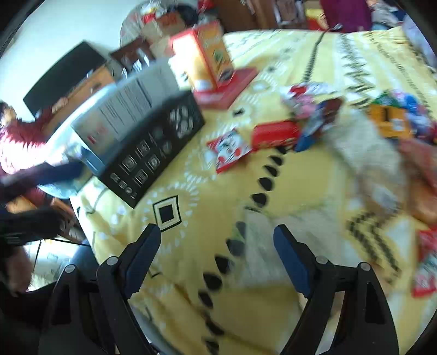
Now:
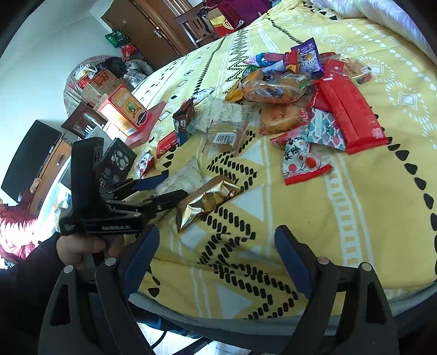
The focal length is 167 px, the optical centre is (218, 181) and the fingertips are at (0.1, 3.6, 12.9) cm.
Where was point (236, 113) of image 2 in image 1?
[390, 161]
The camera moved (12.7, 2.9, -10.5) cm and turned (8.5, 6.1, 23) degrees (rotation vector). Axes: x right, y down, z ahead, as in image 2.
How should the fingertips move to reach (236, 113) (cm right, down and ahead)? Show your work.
Same point in image 1: (390, 161)
Lens distortion: too large to triangulate
Depth by eye ≈ 23.3 cm
Right of the camera ≈ 2.7 cm
Down from the camera ≈ -10.2 cm
From the fingertips = (right, down, depth) − fingertips = (2.7, -10.2, 23.3) − (0.1, 3.6, 12.9) = (2.6, -13.8, 10.4) cm
Between the fingers? no
